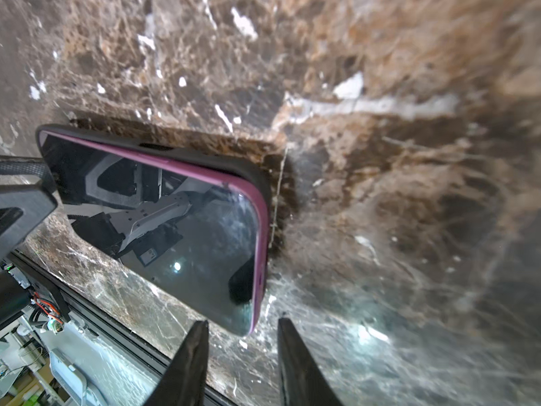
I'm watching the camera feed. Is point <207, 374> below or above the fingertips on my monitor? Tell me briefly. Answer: Point <207, 374> appears below the fingertips in the shot.
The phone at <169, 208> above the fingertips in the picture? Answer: Yes.
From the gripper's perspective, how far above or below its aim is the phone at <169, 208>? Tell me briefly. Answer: 42 millimeters up in the wrist view.
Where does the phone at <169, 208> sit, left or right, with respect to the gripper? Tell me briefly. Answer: Left, that's it.
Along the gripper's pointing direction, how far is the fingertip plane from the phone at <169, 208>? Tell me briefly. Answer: 23 millimeters more.
